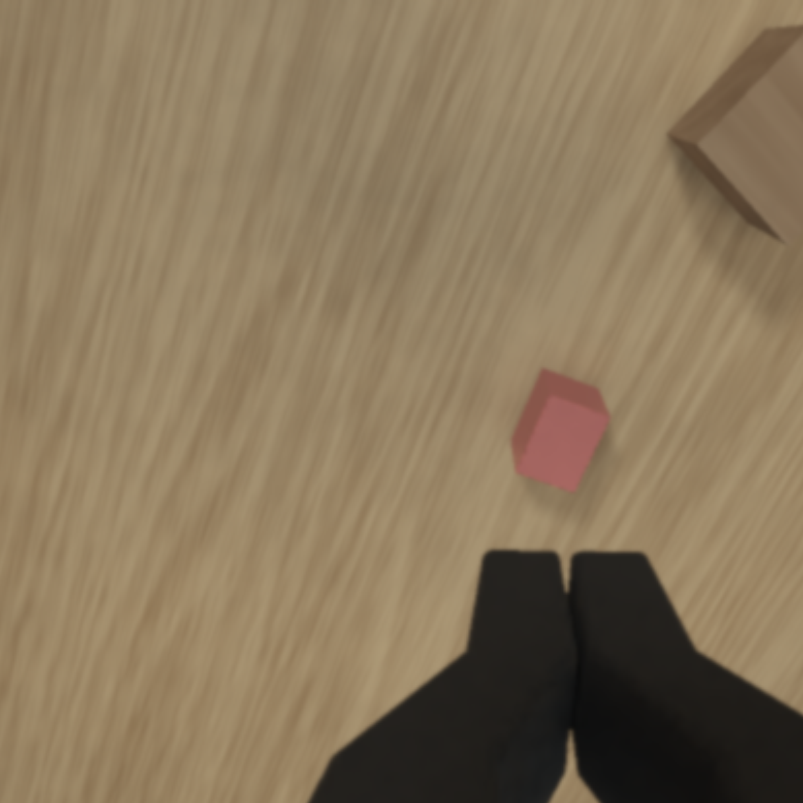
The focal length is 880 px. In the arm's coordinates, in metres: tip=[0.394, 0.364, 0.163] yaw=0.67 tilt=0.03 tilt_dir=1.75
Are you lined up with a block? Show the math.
Block: at (558, 430)
Spot straight below the gripper: (495, 271)
Gap right in the picture ≈ 0.020 m
Gap up in the picture ≈ -0.044 m
Picture right, in the arm's axes = (cos(yaw), sin(yaw)) = (cos(0.67), sin(0.67)) = (0.784, 0.621)
Picture up, in the arm's axes = (-sin(yaw), cos(yaw)) = (-0.621, 0.784)
Move = gap right * picture right + gap up * picture up = 0.020 * (0.784, 0.621) + (-0.044) * (-0.621, 0.784) = (0.043, -0.022) m
New position = tip + move = (0.394, 0.364) + (0.043, -0.022) = (0.437, 0.342) m
Length of the move = sqrt(0.043^2 + (-0.022)^2) = 0.048 m
Lined up (within 0.02 m)? 0.048 >= 0.02, so no
